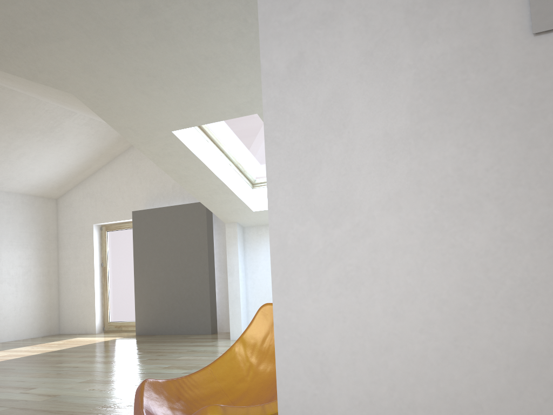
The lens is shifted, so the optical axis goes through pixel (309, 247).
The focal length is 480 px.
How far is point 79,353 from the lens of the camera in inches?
255

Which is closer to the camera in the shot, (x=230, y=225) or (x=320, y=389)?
(x=320, y=389)

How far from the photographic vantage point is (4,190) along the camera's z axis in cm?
888

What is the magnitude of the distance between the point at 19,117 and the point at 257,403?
735 cm

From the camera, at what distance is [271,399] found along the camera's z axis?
1.77 meters

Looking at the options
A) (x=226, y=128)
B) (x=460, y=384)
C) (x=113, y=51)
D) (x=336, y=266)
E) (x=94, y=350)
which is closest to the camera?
(x=460, y=384)

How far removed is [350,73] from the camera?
710mm

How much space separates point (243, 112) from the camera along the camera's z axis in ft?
15.6

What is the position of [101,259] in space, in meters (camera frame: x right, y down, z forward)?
(-4.18, 0.25, 9.64)

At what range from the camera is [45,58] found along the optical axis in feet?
14.2

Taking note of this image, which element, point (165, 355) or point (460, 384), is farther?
point (165, 355)

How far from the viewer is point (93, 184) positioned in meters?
9.56

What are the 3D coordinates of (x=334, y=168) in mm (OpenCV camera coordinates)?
(37, -117, 715)

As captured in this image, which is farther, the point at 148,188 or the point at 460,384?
the point at 148,188

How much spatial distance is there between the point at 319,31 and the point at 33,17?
419cm

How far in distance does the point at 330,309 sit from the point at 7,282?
9867mm

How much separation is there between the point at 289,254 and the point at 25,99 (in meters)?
7.75

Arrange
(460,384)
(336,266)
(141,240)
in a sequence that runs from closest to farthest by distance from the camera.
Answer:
1. (460,384)
2. (336,266)
3. (141,240)

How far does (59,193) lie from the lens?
9767mm

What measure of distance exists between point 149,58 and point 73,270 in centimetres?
675

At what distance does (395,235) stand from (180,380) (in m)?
1.41

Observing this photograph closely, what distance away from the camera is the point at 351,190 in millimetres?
701

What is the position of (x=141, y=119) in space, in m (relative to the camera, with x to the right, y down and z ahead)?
(-1.76, -1.34, 5.02)
